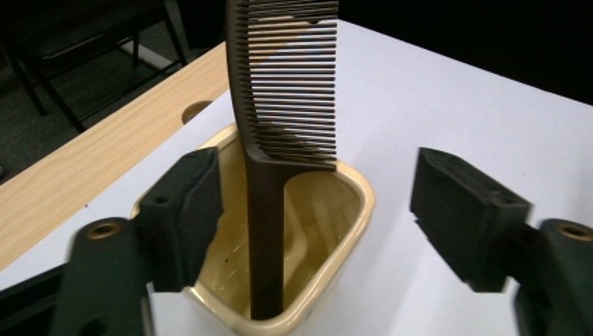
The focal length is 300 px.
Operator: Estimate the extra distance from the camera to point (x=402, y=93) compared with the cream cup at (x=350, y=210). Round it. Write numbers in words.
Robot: eight inches
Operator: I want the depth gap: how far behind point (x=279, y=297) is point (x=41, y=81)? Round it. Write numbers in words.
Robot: twenty-six inches
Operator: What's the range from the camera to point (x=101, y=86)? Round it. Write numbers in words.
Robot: fifty inches
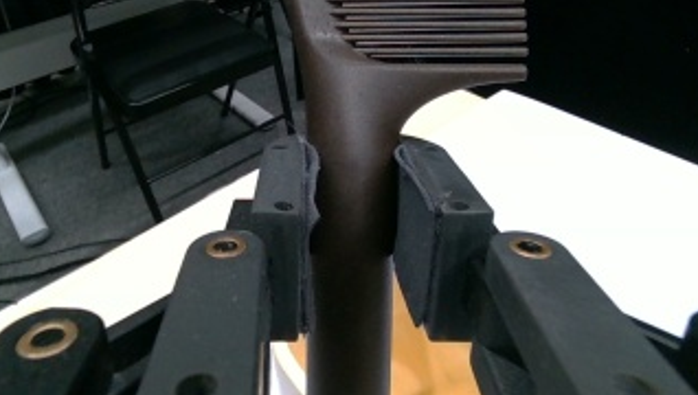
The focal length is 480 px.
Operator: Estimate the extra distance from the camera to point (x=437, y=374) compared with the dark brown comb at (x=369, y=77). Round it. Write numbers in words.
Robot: seven inches
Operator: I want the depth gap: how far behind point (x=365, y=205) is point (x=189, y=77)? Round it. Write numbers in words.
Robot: thirty-five inches
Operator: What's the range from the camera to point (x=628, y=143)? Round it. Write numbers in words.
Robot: eighteen inches
